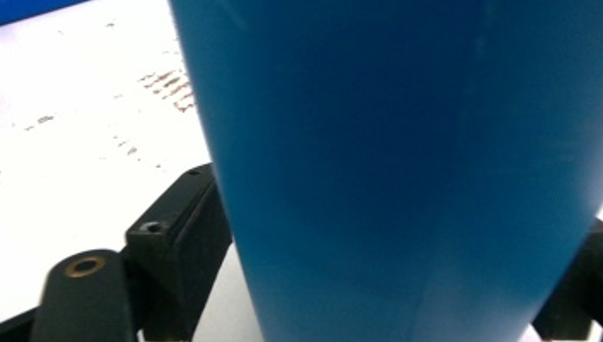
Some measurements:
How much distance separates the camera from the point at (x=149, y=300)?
It's 7.1 cm away.

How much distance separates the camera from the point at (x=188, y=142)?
It's 21.2 cm away.

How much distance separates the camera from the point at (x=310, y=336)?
It's 7.9 cm away.

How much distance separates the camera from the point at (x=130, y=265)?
It's 6.9 cm away.

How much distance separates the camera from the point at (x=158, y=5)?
It's 37.2 cm away.

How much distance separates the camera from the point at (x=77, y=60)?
It's 29.2 cm away.

